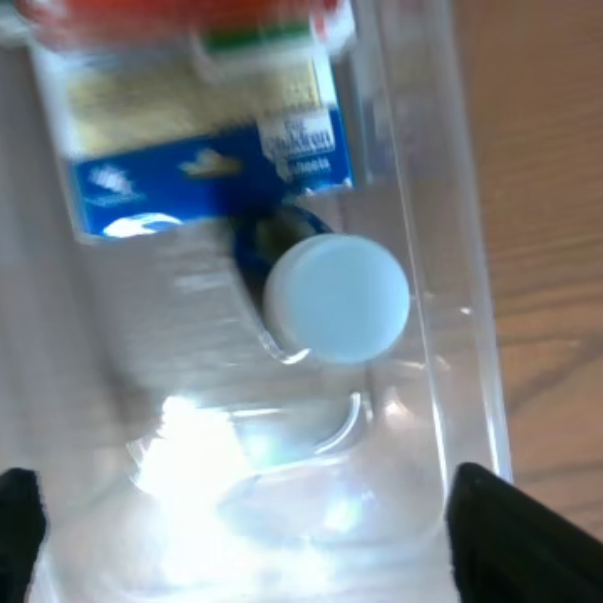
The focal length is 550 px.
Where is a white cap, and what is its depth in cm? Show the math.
Location: (337, 290)
Endpoints: (265, 298), (409, 298)
Span in the image = 409 − 265 = 144 px
Actual span ≈ 3.2 cm
Distance = focal length × actual span / span in the image = 550 × 3.2 / 144 = 12.2 cm
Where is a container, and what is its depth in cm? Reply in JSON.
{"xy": [245, 469], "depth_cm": 24.6}
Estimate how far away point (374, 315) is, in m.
0.121
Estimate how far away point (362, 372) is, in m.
0.242
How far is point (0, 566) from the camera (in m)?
0.083
